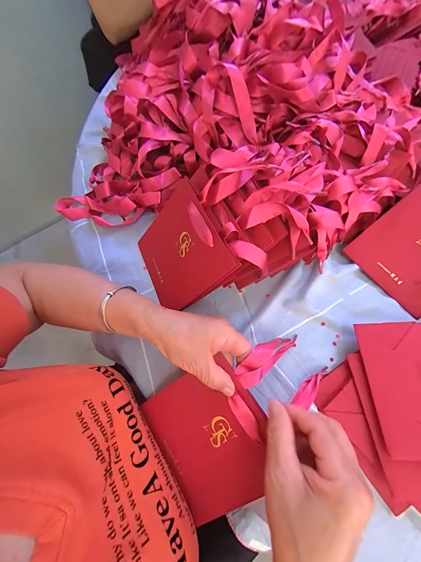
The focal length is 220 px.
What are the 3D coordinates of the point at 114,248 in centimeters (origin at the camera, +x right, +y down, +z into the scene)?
(-15.5, -5.3, 35.3)

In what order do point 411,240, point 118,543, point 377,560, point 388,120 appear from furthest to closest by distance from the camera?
point 388,120 → point 411,240 → point 377,560 → point 118,543

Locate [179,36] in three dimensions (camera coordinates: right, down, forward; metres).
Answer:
(-0.051, -0.405, 0.361)

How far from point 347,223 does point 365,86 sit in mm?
266

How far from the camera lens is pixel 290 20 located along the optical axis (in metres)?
0.314

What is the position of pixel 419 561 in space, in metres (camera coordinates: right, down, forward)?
(0.210, 0.282, 0.219)

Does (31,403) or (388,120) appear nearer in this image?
(31,403)

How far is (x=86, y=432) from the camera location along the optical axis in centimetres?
19.9

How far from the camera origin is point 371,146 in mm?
299

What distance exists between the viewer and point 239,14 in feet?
1.112

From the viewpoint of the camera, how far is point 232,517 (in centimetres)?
33.2

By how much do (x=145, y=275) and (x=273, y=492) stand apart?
0.283m

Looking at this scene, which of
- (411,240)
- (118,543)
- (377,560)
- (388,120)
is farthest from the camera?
(388,120)

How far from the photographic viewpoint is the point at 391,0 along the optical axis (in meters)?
0.494

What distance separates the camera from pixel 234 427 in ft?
0.766

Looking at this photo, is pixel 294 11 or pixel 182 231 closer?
pixel 182 231

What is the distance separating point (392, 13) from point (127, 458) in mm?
982

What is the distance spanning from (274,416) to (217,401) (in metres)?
0.065

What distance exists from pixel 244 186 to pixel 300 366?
0.807 feet

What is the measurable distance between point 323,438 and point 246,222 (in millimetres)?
214

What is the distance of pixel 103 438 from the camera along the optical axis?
0.671ft

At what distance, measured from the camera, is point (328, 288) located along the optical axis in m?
0.317

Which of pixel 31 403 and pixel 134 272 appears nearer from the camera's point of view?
pixel 31 403
